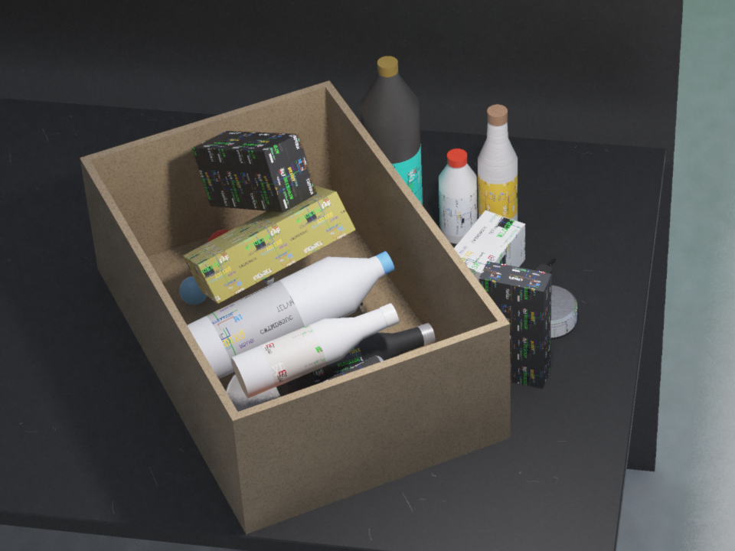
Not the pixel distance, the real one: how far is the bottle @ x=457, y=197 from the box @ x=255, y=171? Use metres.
0.35 m

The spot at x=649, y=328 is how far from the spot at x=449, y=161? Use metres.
0.77 m

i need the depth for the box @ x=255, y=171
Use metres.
3.29 m

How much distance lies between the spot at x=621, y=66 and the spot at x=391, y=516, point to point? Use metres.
0.95 m

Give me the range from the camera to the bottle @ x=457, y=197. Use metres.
3.49 m

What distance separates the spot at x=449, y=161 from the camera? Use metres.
3.47 m

